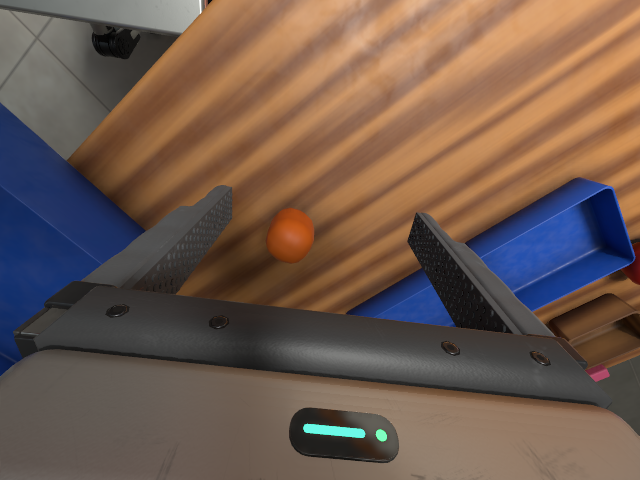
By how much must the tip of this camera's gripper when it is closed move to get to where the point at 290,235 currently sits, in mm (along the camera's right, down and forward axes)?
(-38, 12, 141)

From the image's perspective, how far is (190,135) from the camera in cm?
37.4

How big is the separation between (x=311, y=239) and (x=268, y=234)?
54 millimetres

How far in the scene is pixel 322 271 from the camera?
467 mm

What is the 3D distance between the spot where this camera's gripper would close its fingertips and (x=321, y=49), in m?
0.238

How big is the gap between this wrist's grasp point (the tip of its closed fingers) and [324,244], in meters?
0.240

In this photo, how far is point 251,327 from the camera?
0.232 feet

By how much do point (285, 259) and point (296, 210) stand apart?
0.071 metres

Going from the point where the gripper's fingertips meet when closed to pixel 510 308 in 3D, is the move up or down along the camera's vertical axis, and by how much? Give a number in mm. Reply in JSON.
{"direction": "down", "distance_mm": 44}

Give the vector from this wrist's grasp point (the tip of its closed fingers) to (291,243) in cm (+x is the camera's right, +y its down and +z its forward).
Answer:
(-3.7, 2.2, 14.3)

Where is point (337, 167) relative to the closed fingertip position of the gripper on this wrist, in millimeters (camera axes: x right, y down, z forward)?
(21, -81, 186)

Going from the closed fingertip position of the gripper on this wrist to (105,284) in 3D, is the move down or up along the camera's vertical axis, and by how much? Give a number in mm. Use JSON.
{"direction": "down", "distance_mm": 32}

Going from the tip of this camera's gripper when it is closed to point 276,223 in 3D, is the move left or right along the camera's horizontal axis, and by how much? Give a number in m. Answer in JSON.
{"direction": "left", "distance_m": 0.057}

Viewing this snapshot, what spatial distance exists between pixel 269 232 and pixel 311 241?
0.054m

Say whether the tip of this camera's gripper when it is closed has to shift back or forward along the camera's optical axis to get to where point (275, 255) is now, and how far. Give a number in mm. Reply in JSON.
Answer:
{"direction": "forward", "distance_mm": 157}

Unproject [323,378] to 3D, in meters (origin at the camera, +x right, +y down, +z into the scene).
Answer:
(0.001, 0.029, 0.061)

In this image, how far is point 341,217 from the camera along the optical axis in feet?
1.398

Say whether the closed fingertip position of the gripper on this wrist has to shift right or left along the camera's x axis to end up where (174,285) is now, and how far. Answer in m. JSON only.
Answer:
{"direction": "left", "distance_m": 0.066}

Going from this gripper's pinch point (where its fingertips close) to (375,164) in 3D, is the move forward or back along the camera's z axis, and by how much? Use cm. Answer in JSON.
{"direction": "forward", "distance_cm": 18.5}

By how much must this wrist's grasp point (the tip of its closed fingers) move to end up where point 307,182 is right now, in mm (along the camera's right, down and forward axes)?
(-20, -62, 195)
